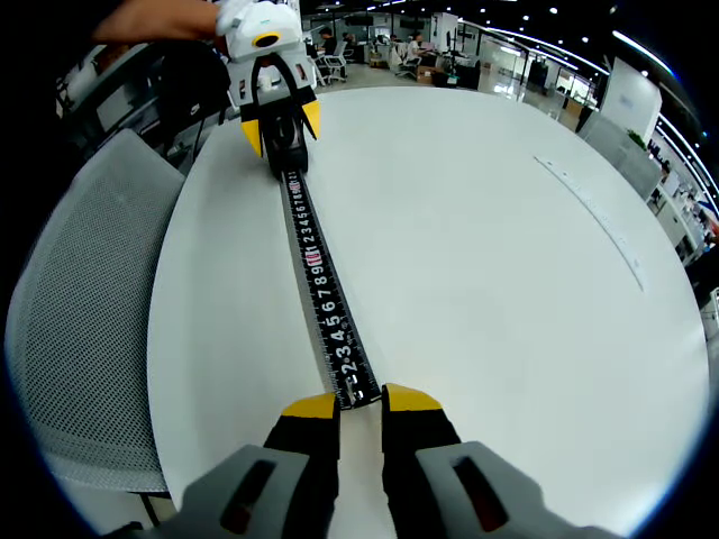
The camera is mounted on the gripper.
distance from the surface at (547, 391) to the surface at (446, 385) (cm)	8.6
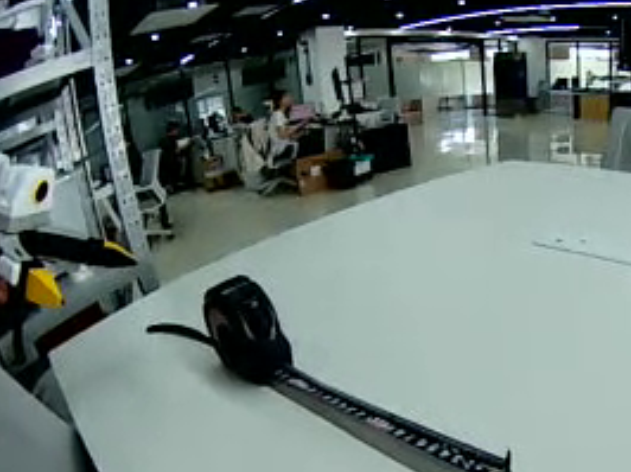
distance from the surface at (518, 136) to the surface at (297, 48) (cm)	326.6
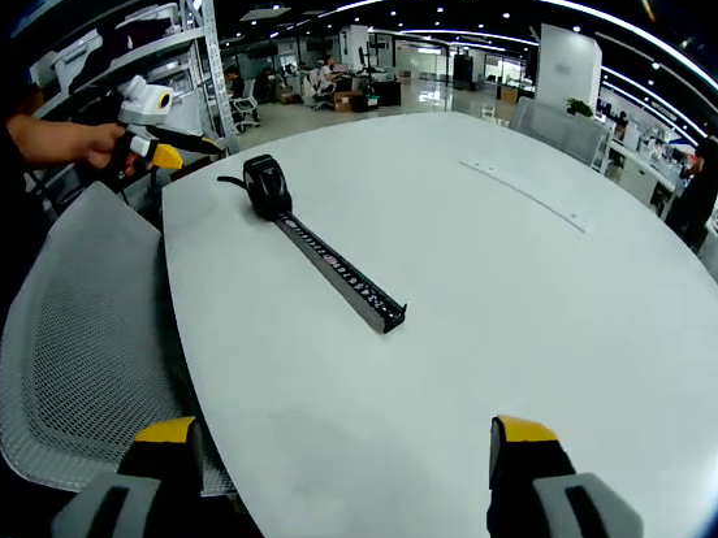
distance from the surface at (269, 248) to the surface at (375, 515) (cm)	30.2
